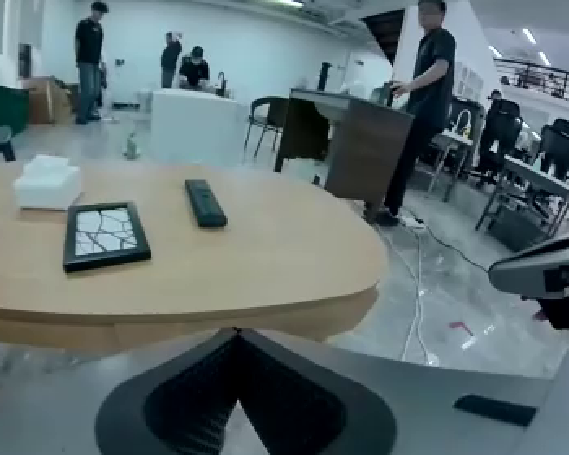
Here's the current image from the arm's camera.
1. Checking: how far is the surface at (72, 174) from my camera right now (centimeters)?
It's 32.2 centimeters away.
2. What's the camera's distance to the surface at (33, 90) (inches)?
75.4 inches, roughly.
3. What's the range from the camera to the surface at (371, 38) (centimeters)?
Maybe 479.4 centimeters.
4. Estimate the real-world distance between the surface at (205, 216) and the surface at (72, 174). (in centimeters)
That's roughly 25.7 centimeters.
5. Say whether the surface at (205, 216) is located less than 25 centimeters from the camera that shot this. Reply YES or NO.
NO.
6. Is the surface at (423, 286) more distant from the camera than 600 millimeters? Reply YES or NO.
YES.
